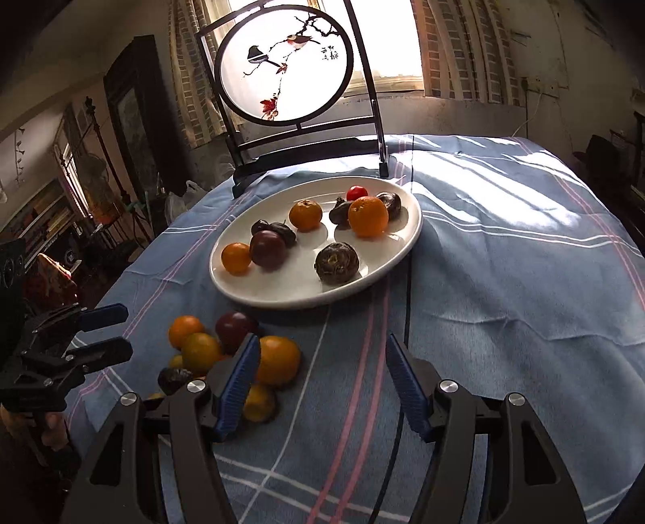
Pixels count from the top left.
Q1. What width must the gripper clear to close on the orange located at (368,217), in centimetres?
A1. 4.4 cm

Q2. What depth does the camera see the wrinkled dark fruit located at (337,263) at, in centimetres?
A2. 22.7 cm

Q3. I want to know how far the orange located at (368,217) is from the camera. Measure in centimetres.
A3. 25.8 cm

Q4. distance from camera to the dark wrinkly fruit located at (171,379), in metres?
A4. 0.153 m

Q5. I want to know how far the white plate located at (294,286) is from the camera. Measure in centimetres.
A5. 25.0 cm

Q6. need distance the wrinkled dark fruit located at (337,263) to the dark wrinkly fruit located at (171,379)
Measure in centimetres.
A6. 17.5 cm

